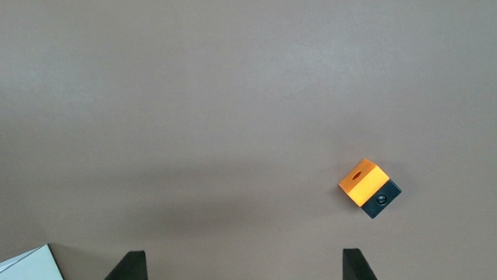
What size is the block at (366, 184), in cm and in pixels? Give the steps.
Actual size ≈ 9.0 cm
Edges: (352, 170), (387, 205)
Apparent size = sqrt((387 - 352)^2 + (205 - 170)^2) = 49 px
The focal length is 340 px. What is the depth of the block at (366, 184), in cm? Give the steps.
Depth = focal length * actual size / apparent size = 340 * 9.0 / 49 = 62.4 cm
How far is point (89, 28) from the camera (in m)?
0.621
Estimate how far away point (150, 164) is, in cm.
64.5
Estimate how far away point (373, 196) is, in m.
0.571
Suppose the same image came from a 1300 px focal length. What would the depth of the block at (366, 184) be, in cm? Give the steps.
Depth = focal length * actual size / apparent size = 1300 * 9.0 / 49 = 238.8 cm
